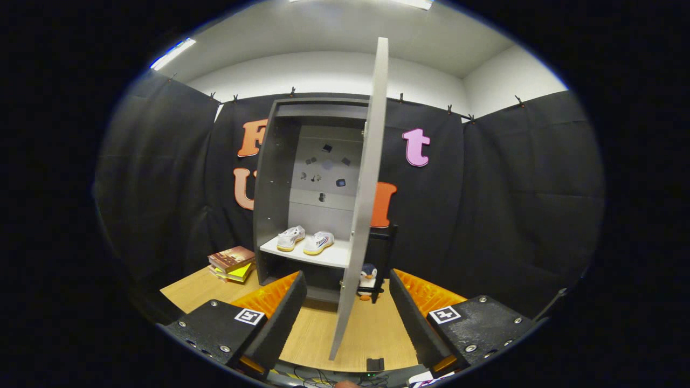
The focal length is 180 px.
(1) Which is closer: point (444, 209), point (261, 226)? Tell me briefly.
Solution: Point (261, 226), by the look of it.
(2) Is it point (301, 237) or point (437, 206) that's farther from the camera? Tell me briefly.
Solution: point (437, 206)
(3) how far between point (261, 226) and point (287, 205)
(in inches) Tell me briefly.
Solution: Estimated: 9.2 inches.
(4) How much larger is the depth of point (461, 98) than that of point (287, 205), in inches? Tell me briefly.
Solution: Around 9.5 inches deeper.
